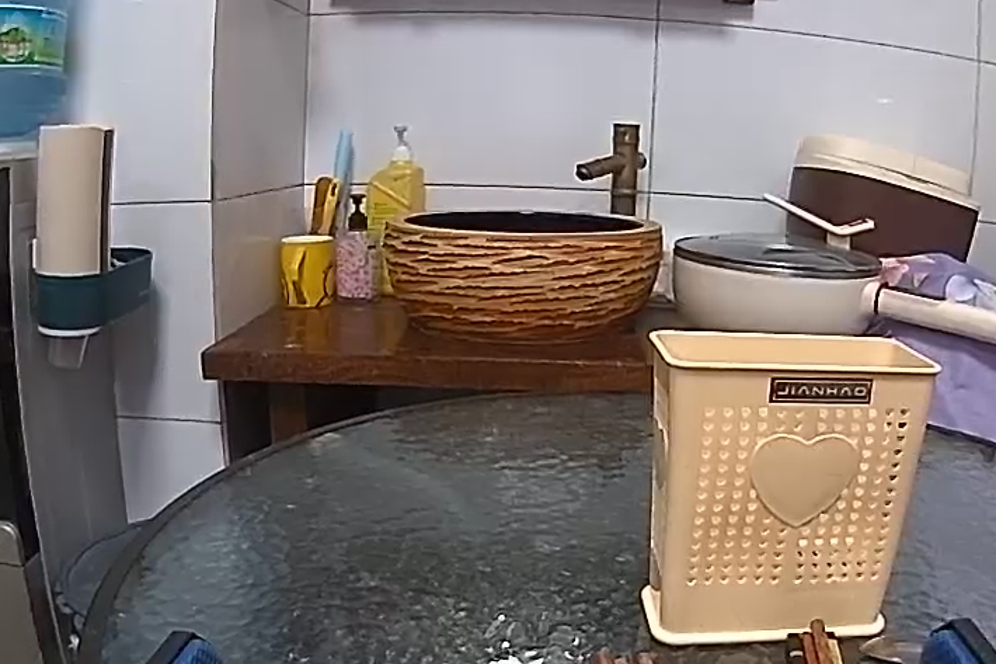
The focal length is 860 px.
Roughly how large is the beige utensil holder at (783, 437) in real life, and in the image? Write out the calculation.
Actual span ≈ 16.3 cm
Edge pixels: (786, 632), (794, 336)
Span in pixels = sqrt((794 - 786)^2 + (632 - 336)^2) = 296 px
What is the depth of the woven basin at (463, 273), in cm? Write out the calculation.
Actual span ≈ 34.9 cm
Edge pixels: (388, 271), (654, 278)
Span in pixels = sqrt((654 - 388)^2 + (278 - 271)^2) = 266 px
Distance from the camera = focal length * actual span / span in pixels = 860 * 34.9 / 266 = 112.8 cm
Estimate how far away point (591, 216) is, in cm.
132.8
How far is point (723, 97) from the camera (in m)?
1.40
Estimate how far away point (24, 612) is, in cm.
86.0
